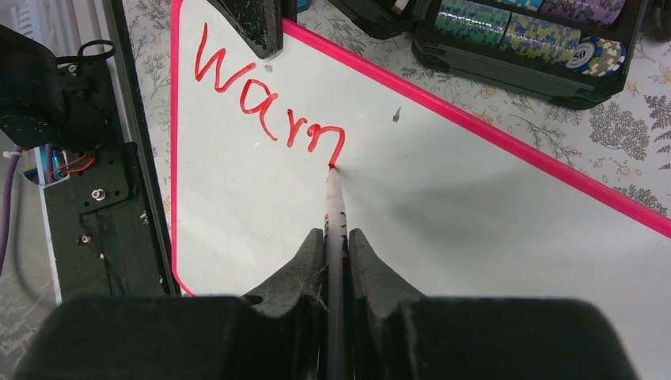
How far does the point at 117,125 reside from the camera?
0.424 m

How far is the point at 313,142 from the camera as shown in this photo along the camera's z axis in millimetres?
200

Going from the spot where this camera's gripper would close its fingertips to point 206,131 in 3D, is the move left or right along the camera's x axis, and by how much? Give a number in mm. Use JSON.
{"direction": "left", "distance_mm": 91}

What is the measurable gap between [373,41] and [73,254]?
0.439 m

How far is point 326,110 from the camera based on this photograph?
185 mm

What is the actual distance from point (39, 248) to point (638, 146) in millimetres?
697

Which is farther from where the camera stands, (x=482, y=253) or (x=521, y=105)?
(x=521, y=105)

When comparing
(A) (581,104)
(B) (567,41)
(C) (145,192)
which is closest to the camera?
(B) (567,41)

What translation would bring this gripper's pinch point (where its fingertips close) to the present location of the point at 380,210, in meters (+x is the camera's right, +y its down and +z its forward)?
(0.025, -0.008, 0.051)

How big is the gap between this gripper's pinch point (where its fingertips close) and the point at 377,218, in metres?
0.060

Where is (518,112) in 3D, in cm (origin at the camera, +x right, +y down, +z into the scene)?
(20.3, -9.2, 38.4)

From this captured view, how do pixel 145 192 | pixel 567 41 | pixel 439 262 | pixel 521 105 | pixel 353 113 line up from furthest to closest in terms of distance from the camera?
pixel 145 192, pixel 521 105, pixel 567 41, pixel 439 262, pixel 353 113

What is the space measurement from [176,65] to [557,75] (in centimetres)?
34.1

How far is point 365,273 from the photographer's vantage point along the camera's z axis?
91 millimetres

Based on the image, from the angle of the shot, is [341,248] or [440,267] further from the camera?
[440,267]

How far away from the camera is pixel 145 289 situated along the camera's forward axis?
0.388 metres

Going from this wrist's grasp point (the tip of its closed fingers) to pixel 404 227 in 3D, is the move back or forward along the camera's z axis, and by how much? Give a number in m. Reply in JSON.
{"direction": "forward", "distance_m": 0.050}

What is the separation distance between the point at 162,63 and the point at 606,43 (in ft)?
1.638

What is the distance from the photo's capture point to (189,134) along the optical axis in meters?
0.244

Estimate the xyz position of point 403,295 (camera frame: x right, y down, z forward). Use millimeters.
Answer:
(14, 23, 76)

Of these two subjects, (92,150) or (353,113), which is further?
(92,150)

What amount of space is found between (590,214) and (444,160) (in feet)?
0.222

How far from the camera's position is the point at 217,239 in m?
0.292

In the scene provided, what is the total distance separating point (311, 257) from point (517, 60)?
33.9cm

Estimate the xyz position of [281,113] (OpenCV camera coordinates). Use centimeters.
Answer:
(-3.3, -4.7, 19.9)

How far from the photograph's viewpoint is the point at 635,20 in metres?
0.333

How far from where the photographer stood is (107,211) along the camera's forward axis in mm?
409
